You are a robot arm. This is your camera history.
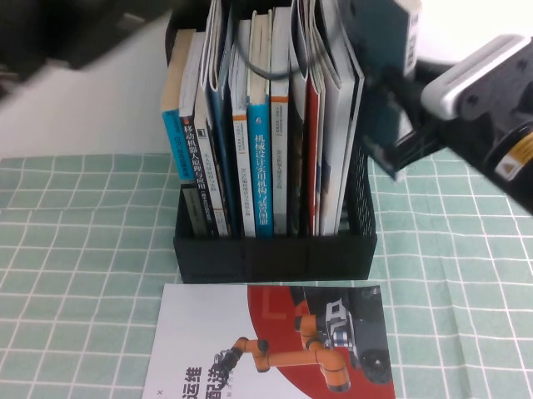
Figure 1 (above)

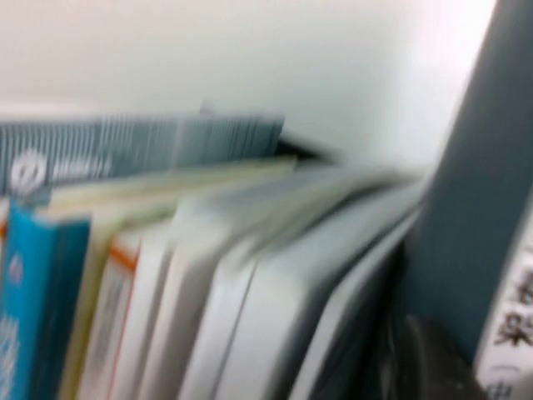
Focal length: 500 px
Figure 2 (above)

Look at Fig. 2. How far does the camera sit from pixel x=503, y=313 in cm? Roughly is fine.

9 cm

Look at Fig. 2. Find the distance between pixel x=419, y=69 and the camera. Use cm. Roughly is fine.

48 cm

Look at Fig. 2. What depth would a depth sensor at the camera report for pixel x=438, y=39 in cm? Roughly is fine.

47 cm

